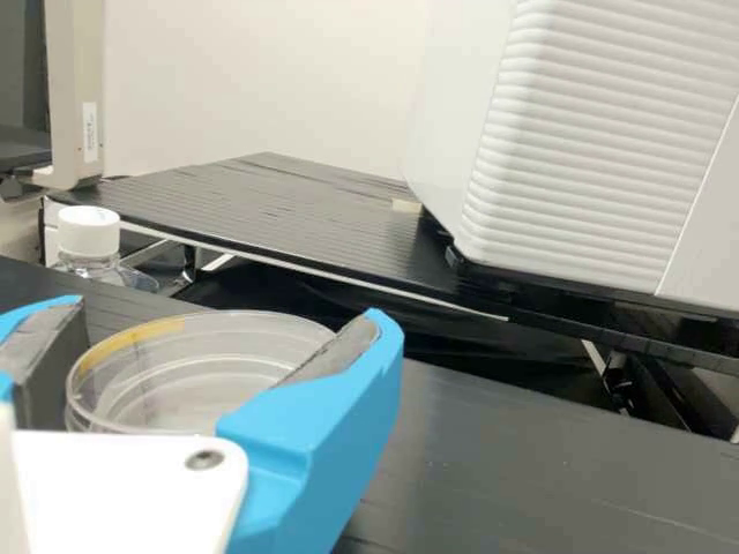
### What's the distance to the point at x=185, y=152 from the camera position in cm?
115.4

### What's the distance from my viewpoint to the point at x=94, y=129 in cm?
43.9

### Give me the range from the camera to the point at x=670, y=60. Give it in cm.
27.7

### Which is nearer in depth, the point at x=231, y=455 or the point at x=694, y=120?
point at x=231, y=455

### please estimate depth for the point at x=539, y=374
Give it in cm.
67.7

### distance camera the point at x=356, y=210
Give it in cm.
62.8

